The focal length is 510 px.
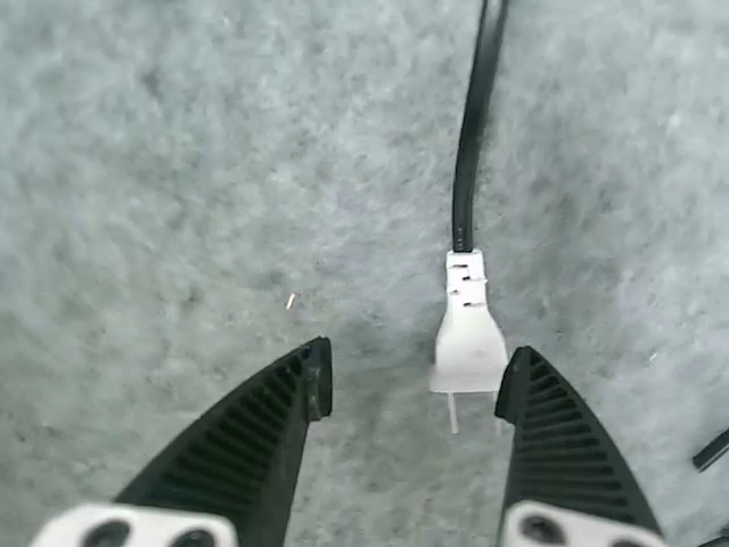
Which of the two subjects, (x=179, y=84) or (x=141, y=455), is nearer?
(x=179, y=84)

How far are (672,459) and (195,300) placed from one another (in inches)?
6.73

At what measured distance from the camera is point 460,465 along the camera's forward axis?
0.559ft

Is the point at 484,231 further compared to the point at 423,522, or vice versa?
the point at 423,522

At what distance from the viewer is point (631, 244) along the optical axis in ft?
0.477

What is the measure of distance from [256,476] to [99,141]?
8.3cm

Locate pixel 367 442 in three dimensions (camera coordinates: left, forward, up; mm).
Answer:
(2, 161, -53)

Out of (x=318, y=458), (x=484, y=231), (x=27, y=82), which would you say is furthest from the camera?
(x=318, y=458)

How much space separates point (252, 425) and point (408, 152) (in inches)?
2.88

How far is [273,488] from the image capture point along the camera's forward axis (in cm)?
9.0

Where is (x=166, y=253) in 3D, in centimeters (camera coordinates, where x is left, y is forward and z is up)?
(5.2, 12.9, 0.5)

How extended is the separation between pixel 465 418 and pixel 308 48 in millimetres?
116

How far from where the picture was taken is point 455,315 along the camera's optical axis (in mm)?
146

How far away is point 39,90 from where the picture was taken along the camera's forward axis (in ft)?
0.365

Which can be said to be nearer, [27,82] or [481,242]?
[27,82]

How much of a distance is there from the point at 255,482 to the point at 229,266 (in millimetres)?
61

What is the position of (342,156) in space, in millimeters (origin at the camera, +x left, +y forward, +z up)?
(8, 126, 29)

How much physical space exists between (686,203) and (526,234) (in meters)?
0.046

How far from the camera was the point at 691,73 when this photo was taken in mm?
129

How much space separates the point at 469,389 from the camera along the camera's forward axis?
0.157 metres

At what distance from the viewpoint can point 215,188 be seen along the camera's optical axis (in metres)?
0.124

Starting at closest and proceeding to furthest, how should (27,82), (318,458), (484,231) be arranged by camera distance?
(27,82) → (484,231) → (318,458)

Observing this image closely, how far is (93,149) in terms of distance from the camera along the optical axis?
0.117 metres
